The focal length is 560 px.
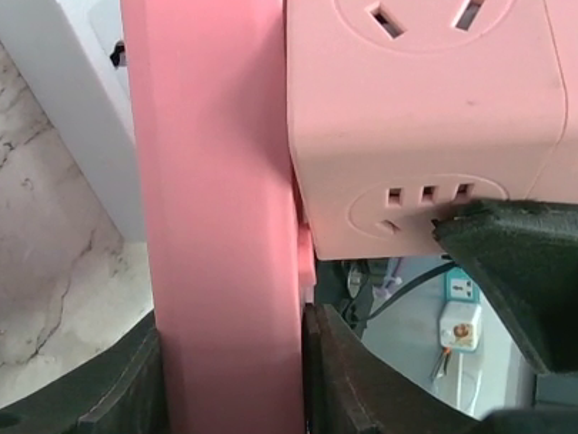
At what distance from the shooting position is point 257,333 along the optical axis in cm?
11.3

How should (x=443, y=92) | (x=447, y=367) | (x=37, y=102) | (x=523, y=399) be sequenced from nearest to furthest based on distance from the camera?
(x=443, y=92) → (x=37, y=102) → (x=447, y=367) → (x=523, y=399)

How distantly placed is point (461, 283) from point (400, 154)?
0.88 metres

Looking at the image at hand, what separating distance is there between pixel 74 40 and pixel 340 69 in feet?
0.35

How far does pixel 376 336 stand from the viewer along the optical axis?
1.890 ft

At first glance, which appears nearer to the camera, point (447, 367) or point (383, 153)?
point (383, 153)

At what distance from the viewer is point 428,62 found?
92 millimetres

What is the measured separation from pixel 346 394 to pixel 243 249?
1.47 inches

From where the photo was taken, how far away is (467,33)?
92 mm

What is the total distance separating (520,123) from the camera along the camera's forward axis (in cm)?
8.8

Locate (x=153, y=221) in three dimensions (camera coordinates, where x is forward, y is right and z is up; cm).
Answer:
(10.9, -2.7, -0.1)

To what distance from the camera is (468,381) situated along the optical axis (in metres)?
1.17

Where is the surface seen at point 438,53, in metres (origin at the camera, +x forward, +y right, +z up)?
(0.092, 0.024, 0.026)

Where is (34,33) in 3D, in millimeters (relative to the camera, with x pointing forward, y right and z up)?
(170, -77, 56)

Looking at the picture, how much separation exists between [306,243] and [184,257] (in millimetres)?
27

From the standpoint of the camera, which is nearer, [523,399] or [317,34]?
[317,34]

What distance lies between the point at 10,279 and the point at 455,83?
0.15m

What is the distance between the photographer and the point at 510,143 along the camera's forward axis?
91 mm

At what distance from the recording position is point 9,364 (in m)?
0.18

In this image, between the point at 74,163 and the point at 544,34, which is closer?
the point at 544,34

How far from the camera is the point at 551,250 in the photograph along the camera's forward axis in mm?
117

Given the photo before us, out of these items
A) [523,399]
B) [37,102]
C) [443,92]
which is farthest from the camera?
[523,399]
